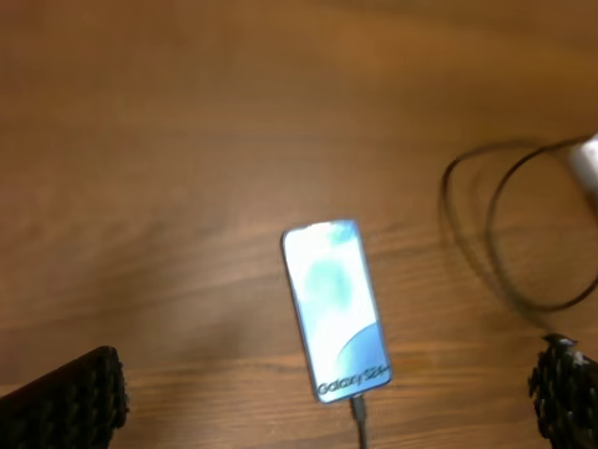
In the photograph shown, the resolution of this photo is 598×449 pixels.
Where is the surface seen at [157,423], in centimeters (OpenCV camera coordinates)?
(-11.3, 15.9, 32.8)

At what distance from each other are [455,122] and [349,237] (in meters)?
0.196

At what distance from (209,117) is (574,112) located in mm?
466

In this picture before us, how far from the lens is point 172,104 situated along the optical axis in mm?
377

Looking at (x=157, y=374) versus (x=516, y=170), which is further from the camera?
(x=516, y=170)

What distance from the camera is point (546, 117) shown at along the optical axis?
497mm

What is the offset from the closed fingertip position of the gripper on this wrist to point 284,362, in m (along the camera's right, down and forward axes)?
(-0.016, 0.089, 0.266)

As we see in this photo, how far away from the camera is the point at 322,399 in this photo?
358 mm

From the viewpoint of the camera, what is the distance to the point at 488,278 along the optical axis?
1.417 ft

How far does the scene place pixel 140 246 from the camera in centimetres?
34.8

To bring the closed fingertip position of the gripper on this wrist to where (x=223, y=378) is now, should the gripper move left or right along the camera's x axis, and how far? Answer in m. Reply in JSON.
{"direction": "left", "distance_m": 0.067}

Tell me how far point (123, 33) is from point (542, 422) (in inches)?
16.63

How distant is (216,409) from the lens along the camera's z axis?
340mm

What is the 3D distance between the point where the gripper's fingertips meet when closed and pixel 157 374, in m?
0.281

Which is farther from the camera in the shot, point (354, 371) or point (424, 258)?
point (424, 258)

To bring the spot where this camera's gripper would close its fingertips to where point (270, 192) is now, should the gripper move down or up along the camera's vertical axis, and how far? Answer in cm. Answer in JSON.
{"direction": "up", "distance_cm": 6.4}

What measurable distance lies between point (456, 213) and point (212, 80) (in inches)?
11.33

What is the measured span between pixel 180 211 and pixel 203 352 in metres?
0.123

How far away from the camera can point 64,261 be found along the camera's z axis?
0.332 m

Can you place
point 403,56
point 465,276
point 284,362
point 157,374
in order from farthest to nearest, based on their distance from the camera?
point 403,56 → point 465,276 → point 284,362 → point 157,374

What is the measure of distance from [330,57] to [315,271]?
0.746ft

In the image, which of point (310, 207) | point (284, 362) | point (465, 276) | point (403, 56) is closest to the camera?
point (284, 362)

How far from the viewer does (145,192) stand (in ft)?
1.172

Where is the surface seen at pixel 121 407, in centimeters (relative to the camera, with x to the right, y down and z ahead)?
(-4.2, 4.3, 9.6)

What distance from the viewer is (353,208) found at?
40.5 cm

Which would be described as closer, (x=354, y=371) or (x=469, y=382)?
(x=354, y=371)

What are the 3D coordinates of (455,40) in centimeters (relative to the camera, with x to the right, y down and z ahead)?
(18.9, -22.3, 48.0)
